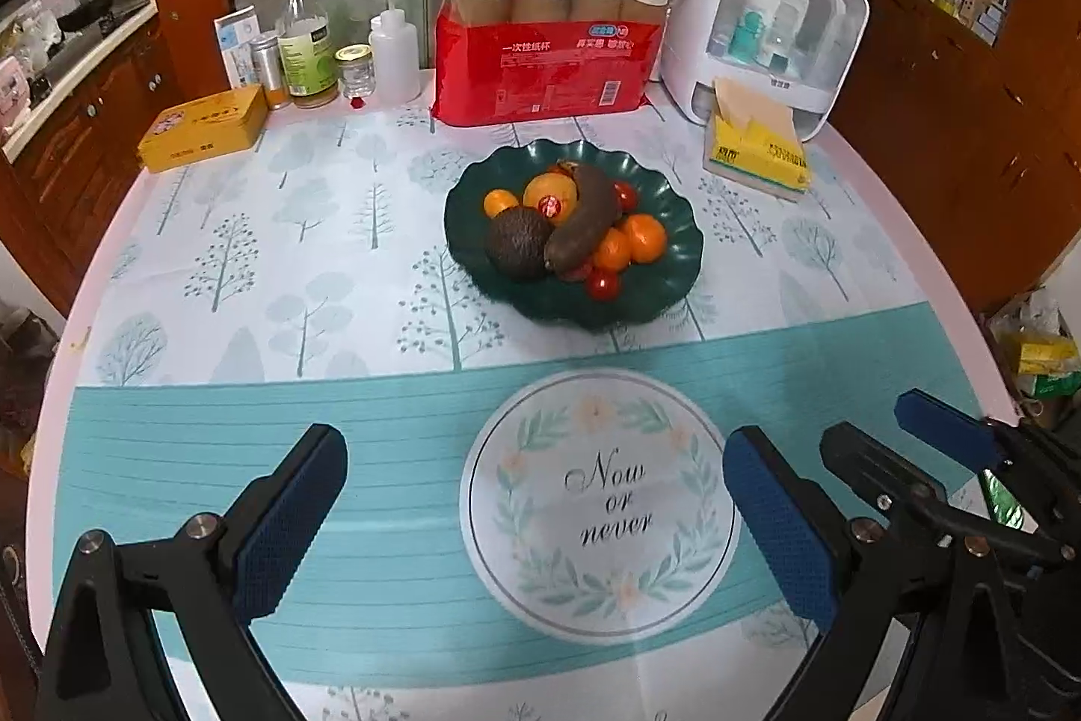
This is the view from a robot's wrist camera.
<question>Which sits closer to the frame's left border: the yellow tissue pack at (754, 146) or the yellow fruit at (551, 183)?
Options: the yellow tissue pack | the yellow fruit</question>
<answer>the yellow fruit</answer>
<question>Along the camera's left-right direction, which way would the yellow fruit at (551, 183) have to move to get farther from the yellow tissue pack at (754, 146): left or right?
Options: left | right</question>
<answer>left</answer>
